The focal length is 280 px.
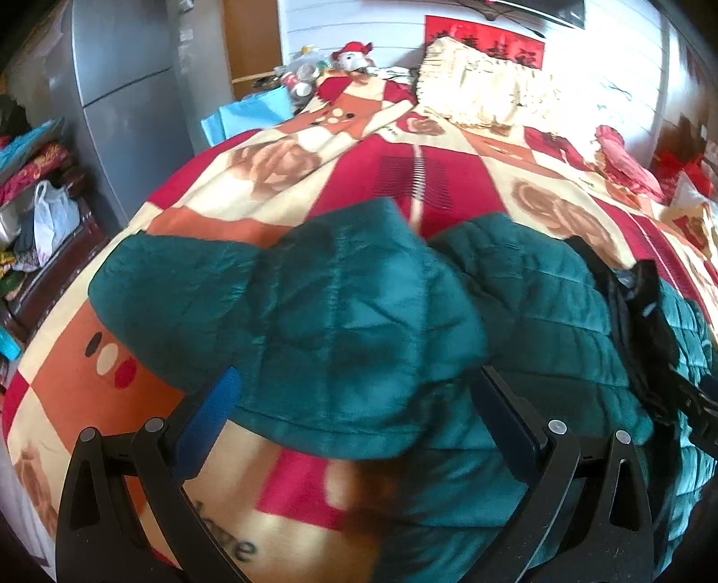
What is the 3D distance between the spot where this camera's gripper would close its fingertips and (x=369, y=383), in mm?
18

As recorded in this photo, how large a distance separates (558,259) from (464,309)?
0.476 feet

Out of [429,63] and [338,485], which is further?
[429,63]

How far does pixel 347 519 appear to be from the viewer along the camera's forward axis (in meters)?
0.12

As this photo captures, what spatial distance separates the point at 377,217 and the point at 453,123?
0.75 metres

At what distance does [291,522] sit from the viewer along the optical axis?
0.12 m

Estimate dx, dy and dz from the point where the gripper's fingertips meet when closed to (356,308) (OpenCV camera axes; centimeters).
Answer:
(0.1, -2.7, 2.2)

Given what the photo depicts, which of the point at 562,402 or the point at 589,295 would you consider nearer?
the point at 562,402

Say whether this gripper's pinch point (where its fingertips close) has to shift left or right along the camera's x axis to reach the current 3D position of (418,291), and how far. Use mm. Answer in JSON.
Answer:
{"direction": "right", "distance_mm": 37}

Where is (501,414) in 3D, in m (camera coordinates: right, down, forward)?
(0.051, 0.042, 0.080)

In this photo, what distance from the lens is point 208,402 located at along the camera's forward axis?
8.1 centimetres

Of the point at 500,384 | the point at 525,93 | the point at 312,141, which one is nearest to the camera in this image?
the point at 500,384

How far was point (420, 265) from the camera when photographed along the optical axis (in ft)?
0.54

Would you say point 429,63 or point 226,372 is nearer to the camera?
point 226,372

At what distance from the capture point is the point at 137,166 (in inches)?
34.36

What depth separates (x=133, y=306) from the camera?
0.670 ft

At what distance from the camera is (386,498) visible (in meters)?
0.13

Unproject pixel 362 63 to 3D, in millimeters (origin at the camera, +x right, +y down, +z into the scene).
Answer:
(30, -877, 784)

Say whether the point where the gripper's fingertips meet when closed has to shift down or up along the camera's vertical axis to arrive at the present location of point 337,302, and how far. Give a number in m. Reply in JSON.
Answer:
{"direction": "up", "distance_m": 0.030}

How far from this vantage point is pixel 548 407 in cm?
13.0

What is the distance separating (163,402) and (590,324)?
0.35m

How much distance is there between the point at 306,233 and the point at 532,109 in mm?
966

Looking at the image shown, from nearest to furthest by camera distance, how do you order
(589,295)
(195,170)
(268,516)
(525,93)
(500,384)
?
(500,384) → (268,516) → (589,295) → (195,170) → (525,93)

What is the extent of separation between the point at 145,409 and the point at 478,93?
1057mm

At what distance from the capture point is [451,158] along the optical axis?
0.43 m

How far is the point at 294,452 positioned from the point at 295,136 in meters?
0.49

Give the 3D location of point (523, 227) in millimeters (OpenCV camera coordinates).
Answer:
(170, -67, 235)
